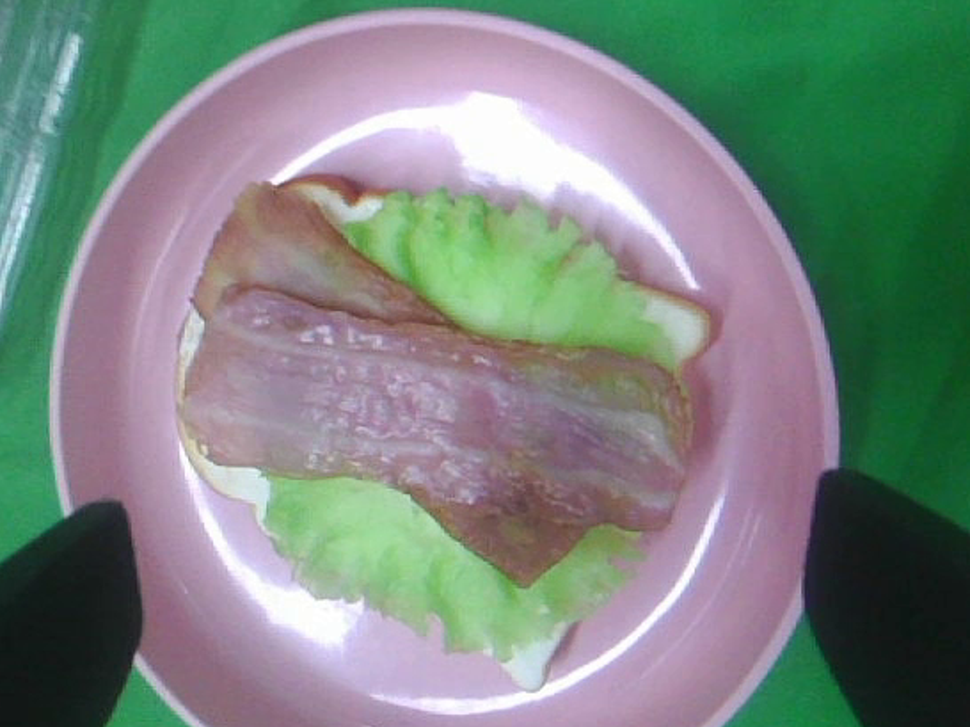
What translation, sideways and vertical only, points the jaws at the plate at (421, 98)? Report lengths in cm.
Answer: Left by 0.6 centimetres, up by 4.2 centimetres.
Still short of the plate at (421, 98) after the jaws advance 8 centimetres straight ahead?
Answer: Yes.
Distance from the end of the fingers to the sandwich at (437, 388), please. Report lengths in cm.
Answer: 10.2 centimetres.
